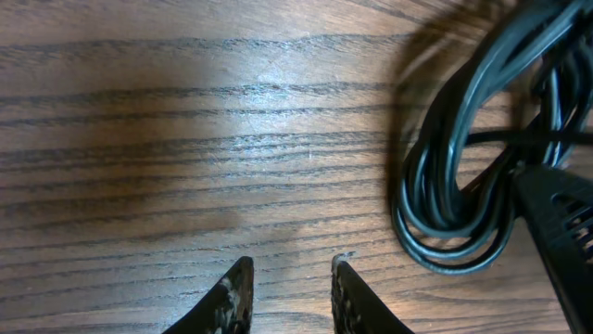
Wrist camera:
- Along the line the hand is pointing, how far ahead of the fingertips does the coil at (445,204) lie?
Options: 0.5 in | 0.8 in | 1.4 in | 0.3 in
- 1.4 in
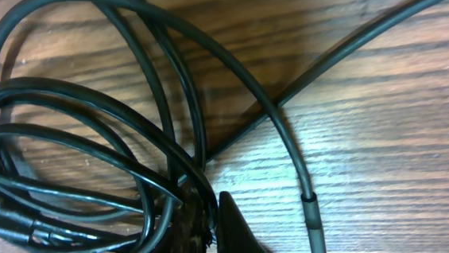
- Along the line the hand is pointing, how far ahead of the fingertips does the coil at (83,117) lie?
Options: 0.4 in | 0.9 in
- 0.9 in
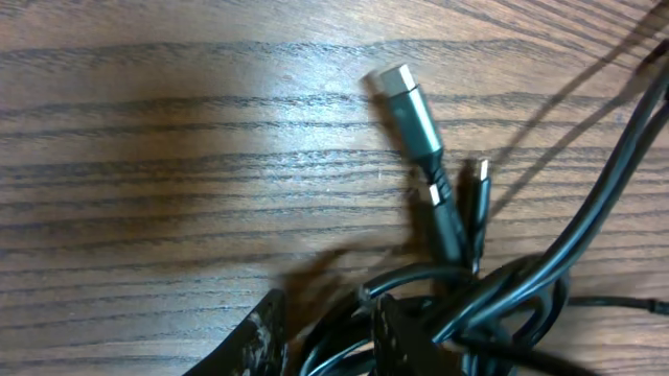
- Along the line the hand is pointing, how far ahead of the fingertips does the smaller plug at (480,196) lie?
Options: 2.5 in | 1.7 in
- 1.7 in
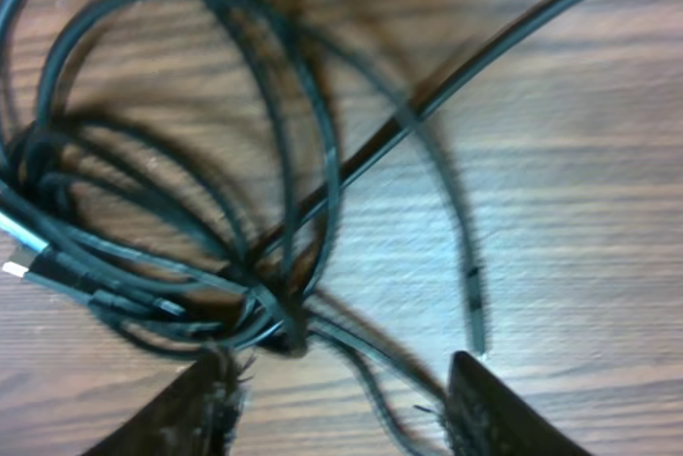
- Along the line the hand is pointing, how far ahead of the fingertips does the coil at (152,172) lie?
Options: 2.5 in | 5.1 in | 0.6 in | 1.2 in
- 2.5 in
